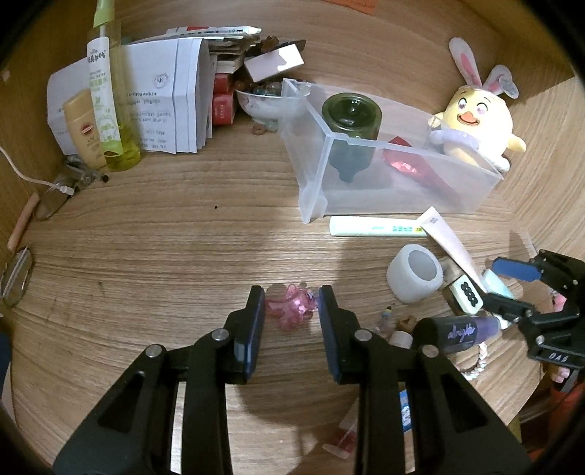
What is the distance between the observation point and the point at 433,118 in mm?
273

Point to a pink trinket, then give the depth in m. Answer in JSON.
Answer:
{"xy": [290, 306], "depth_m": 0.128}

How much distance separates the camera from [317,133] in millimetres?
135

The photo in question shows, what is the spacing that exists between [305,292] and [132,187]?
0.630ft

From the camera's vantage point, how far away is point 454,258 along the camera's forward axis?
14.8 cm

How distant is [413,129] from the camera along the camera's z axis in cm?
29.0

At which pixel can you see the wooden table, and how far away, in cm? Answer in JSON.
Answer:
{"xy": [153, 242], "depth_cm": 14.6}

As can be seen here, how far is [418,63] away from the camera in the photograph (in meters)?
0.272

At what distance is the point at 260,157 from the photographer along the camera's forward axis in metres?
0.233

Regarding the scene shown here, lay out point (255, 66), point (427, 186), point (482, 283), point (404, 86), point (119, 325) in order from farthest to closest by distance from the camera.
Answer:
point (404, 86), point (255, 66), point (427, 186), point (482, 283), point (119, 325)

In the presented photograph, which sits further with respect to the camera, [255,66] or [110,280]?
[255,66]

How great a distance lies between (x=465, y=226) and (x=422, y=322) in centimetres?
18.2

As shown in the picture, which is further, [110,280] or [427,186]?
[427,186]

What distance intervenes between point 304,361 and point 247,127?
28.4cm

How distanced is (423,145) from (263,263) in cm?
34.2

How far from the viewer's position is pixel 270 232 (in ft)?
0.551

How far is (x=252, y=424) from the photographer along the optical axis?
8.5cm

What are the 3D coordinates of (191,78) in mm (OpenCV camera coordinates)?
(-94, -146, 155)

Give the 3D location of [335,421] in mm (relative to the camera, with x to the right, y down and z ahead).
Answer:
(23, 101, 90)
